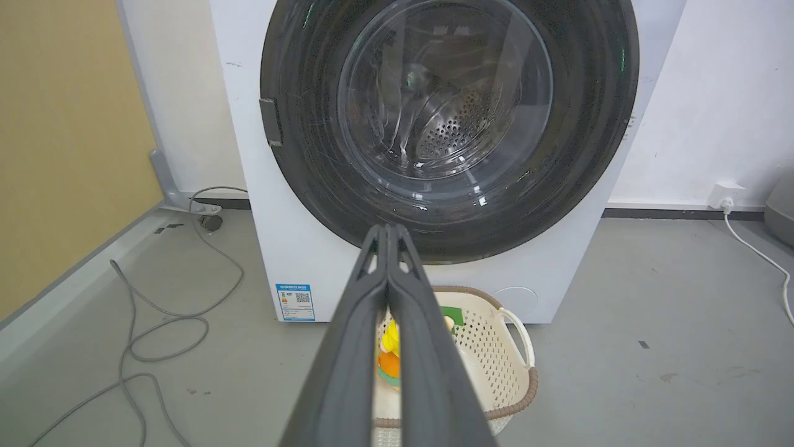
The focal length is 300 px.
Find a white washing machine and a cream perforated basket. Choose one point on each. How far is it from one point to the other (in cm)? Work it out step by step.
White washing machine: at (445, 110), depth ~ 48.0 cm
Cream perforated basket: at (503, 374), depth ~ 52.5 cm
Gap across the image ~ 45.7 cm
Depth gap = 52.5 - 48.0 = 4.5 cm
Total distance = sqrt(gap across the image**2 + depth gap**2) = sqrt(45.7**2 + 4.5**2) = 45.9 cm
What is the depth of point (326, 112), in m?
0.438
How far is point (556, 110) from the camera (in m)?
0.426
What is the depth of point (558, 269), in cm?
59.7
